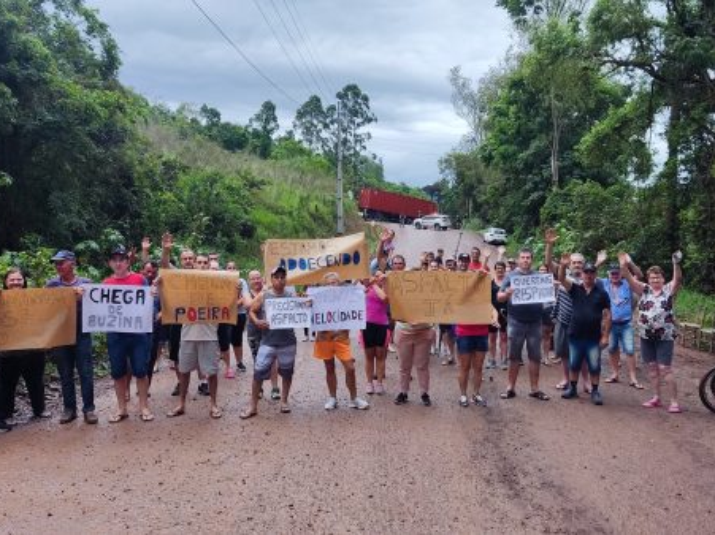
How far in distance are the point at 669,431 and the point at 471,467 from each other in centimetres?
287

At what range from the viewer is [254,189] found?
3447 centimetres

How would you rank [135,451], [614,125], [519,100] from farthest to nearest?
[519,100] → [614,125] → [135,451]

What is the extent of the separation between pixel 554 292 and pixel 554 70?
8.74 m

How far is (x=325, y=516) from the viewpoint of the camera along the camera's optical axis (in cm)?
539

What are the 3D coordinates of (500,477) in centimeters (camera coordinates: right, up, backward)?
(130, -191, -627)

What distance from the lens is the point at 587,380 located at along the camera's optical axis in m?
9.86

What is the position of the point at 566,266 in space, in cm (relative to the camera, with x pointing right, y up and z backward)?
(279, 1, -914)

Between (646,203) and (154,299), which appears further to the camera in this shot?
(646,203)

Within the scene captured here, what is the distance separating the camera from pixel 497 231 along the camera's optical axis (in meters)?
42.3

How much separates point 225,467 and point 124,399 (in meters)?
2.37

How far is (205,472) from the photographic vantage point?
639 centimetres

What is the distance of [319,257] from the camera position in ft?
31.7

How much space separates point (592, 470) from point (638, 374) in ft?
18.0

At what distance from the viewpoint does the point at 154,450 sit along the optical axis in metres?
7.09

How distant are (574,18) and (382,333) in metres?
10.4

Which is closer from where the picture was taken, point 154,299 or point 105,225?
point 154,299

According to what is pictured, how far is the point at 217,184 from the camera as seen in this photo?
1136 inches

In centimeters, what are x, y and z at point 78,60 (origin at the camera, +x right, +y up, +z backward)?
(-868, 644, -2186)

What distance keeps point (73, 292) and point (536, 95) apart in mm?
34262

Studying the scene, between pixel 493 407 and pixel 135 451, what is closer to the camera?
pixel 135 451

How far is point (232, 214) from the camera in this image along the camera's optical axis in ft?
91.4

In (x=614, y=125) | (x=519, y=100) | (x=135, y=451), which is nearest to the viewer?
(x=135, y=451)
